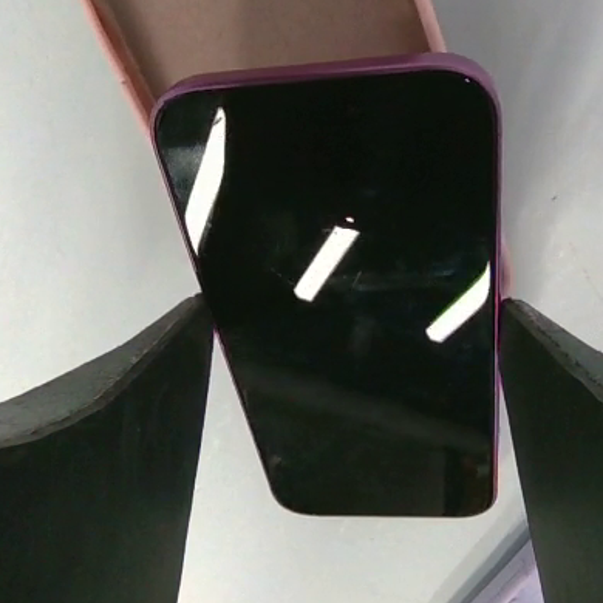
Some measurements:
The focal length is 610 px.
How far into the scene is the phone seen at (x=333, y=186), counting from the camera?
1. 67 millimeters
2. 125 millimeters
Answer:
2
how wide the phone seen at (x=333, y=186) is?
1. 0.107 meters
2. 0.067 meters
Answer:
2
